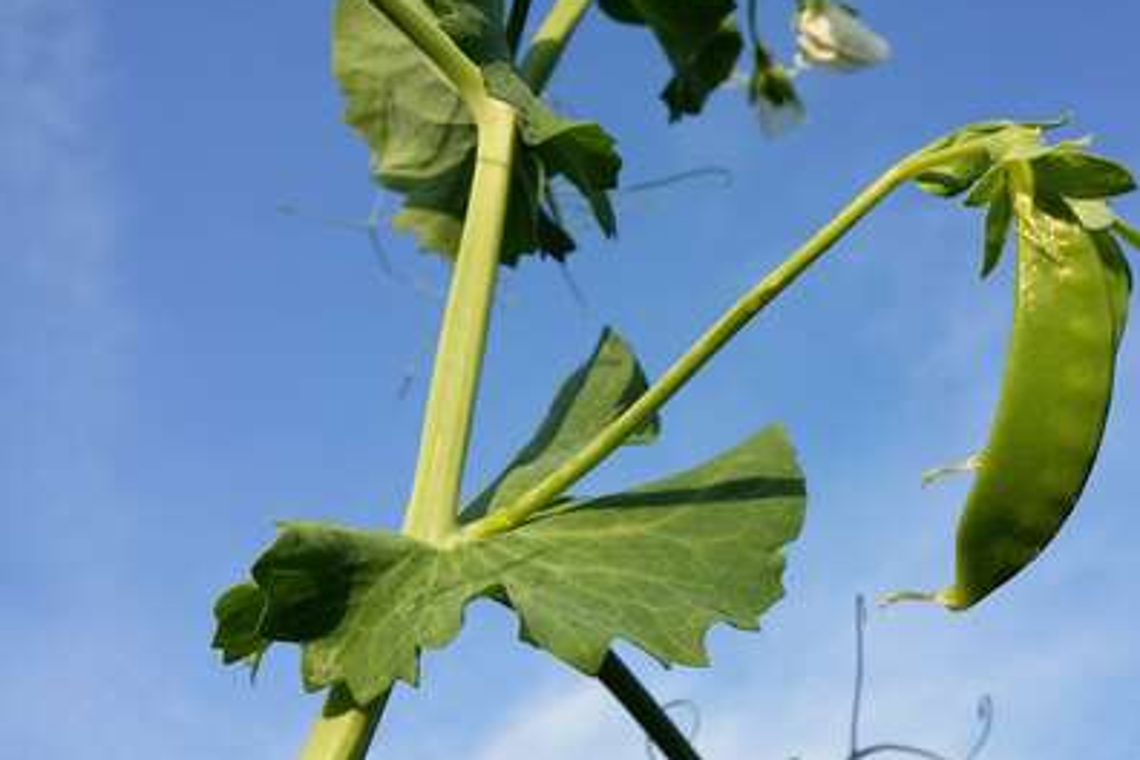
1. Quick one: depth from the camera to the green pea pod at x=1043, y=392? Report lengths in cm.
33.7
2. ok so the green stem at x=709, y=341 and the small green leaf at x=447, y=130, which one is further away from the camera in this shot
small green leaf
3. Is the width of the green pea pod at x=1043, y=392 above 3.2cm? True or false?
false
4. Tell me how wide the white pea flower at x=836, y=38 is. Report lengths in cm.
1.5
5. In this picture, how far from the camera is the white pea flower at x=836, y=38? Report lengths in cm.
59.2
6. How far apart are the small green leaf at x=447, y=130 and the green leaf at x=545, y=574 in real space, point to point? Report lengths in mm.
152
